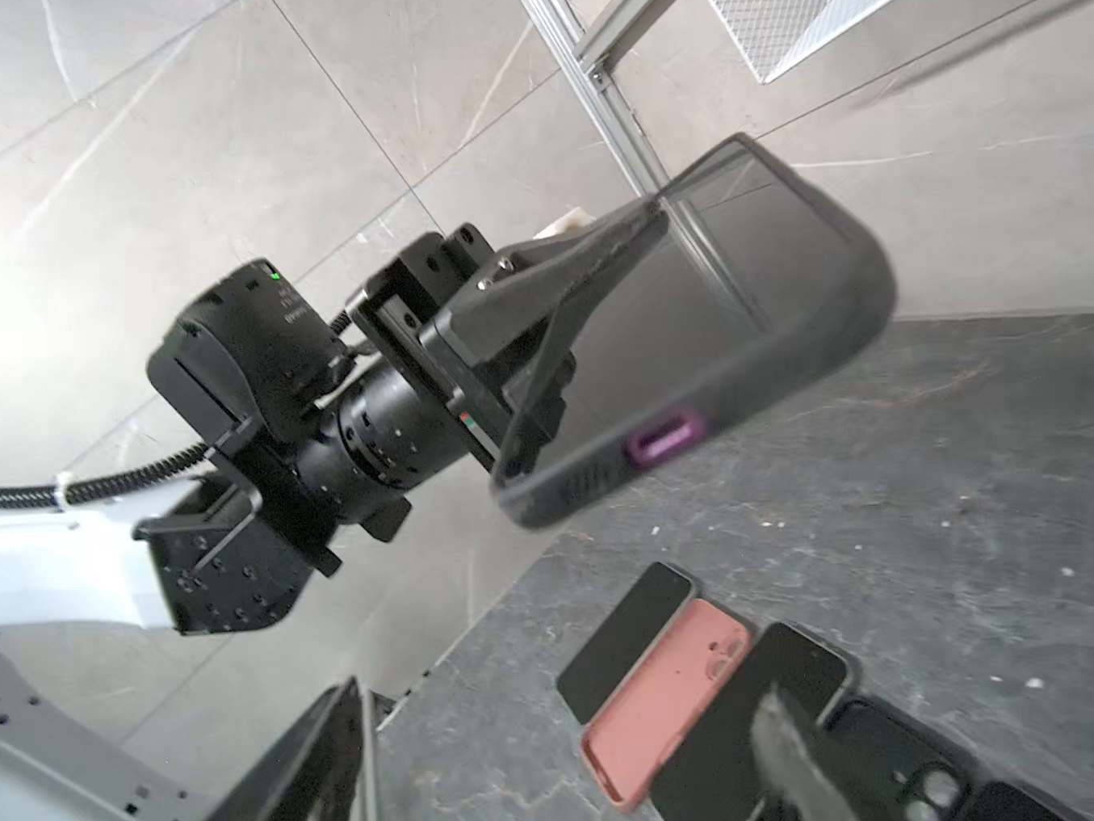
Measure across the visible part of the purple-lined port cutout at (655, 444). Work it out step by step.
True size: about 1.2 cm
Edges: (630, 457), (702, 421)
Apparent size = sqrt((702 - 630)^2 + (457 - 421)^2) = 80 px
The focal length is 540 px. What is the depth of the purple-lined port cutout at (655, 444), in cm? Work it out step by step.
Depth = focal length * true size / apparent size = 540 * 1.2 / 80 = 8.1 cm
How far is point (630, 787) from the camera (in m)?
0.380
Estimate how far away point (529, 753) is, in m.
0.466
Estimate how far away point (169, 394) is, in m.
0.223
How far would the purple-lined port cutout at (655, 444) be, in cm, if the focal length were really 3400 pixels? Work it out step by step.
Depth = focal length * true size / apparent size = 3400 * 1.2 / 80 = 51.0 cm
